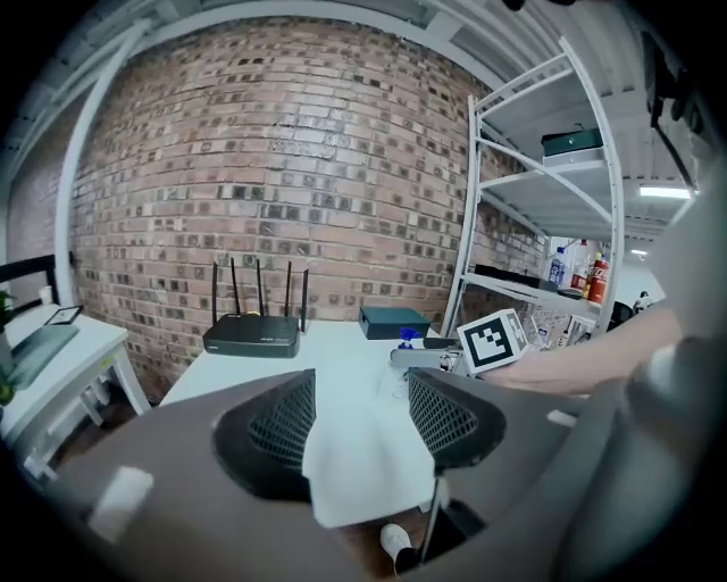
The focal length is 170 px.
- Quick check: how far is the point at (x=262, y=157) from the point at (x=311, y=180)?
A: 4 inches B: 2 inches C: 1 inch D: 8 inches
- D
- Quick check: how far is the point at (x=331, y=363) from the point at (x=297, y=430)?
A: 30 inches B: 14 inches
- B
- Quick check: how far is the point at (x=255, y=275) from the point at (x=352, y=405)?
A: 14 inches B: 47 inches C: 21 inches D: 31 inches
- C
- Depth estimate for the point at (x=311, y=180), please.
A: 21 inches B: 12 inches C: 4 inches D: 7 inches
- A
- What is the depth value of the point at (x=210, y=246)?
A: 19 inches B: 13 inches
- A
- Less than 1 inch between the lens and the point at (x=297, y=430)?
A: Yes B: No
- B
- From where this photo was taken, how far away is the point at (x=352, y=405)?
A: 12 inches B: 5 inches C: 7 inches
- A
